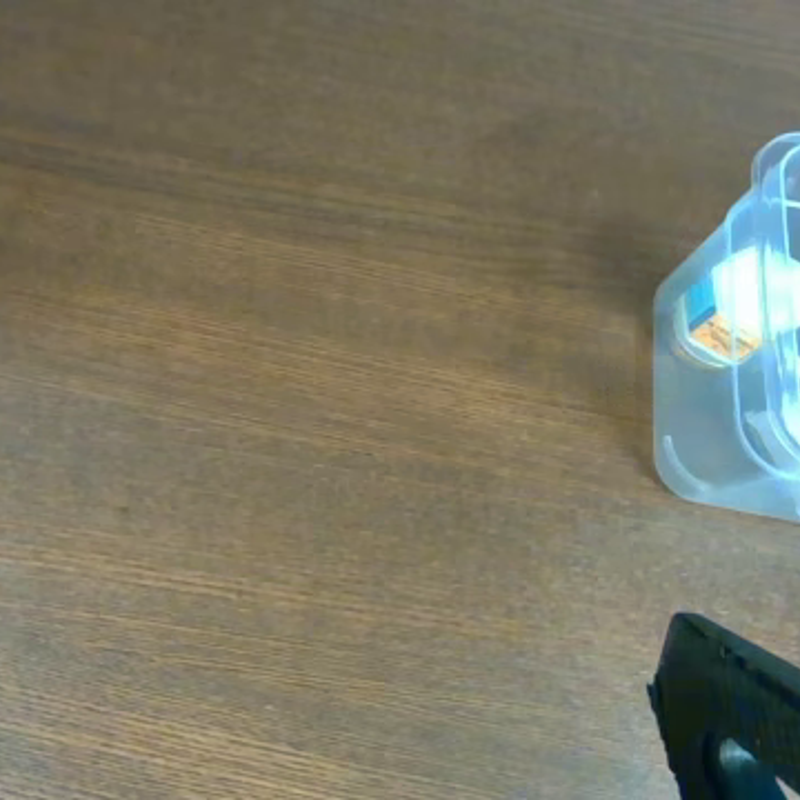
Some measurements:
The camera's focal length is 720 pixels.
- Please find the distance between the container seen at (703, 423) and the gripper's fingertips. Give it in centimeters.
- It measures 26.7 centimetres.
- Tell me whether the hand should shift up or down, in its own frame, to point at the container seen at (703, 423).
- Move down.
